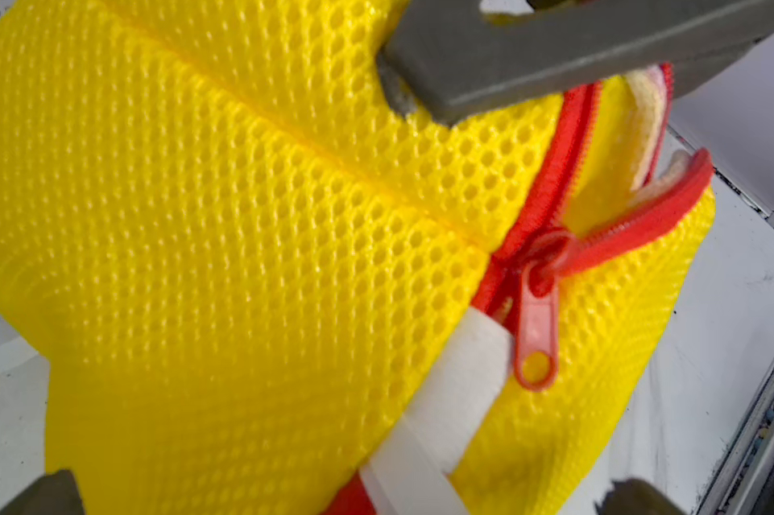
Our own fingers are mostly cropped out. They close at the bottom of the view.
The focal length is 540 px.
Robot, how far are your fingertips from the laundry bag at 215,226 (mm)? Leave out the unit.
52

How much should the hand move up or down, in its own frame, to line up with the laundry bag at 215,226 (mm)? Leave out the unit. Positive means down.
-39

